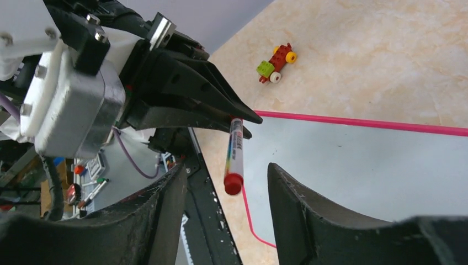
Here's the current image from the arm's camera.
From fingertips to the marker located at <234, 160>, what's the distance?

The Euclidean distance from the gripper fingertips to the marker located at <234, 160> is 0.013 meters.

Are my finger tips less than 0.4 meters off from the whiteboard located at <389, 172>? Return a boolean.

True

